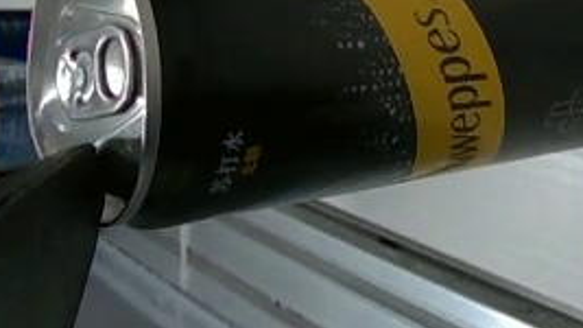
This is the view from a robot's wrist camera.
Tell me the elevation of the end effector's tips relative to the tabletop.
roughly 11.1 cm
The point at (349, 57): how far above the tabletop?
roughly 10.5 cm
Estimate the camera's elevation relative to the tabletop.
roughly 20.3 cm
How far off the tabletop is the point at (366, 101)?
roughly 10.2 cm
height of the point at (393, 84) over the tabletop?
roughly 9.5 cm
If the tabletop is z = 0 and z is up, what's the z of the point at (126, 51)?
roughly 14.3 cm
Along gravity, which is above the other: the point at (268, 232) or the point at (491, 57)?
the point at (491, 57)
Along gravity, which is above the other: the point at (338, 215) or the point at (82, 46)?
the point at (82, 46)
